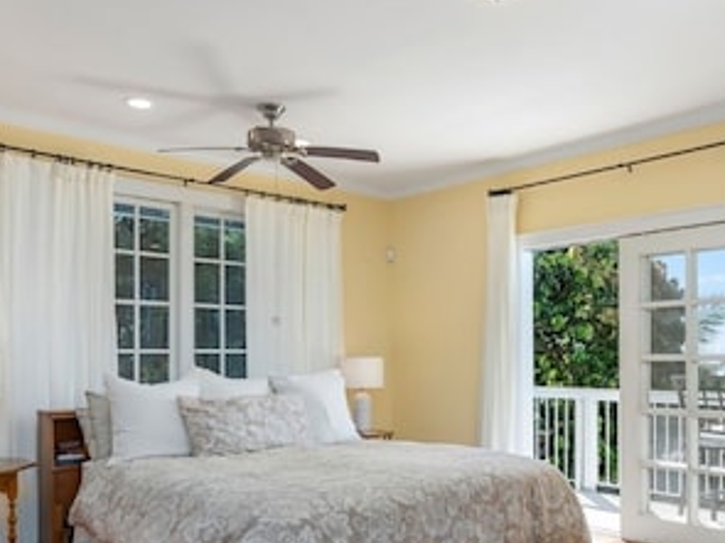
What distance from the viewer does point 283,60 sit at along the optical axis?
354 cm

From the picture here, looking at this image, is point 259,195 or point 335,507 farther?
point 259,195

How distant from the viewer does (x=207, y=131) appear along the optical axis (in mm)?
4602

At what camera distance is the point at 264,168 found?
207 inches

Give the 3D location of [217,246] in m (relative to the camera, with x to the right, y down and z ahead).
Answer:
(-1.01, -0.15, 5.09)

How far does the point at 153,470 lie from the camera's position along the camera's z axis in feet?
10.9

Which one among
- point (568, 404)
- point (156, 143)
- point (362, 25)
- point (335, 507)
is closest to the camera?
point (335, 507)

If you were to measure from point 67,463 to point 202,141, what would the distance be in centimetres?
218

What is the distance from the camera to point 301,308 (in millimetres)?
5299

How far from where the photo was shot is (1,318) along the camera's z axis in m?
4.01

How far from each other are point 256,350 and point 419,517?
2482mm

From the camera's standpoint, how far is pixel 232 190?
5.13 metres

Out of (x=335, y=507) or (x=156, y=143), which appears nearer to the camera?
(x=335, y=507)

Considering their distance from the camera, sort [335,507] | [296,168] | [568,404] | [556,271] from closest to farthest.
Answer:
[335,507], [296,168], [568,404], [556,271]

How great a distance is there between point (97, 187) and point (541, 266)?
453 cm

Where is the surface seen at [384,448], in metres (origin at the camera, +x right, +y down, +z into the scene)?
(0.12, 1.00, 3.93)

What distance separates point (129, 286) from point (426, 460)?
92.8 inches

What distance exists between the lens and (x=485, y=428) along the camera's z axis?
5108 millimetres

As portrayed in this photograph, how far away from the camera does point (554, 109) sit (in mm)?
4204

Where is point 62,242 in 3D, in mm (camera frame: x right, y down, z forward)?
(-1759, -154, 4282)

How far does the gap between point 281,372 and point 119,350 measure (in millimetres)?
1147

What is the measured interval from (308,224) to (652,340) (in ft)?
8.30

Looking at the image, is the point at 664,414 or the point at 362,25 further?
the point at 664,414
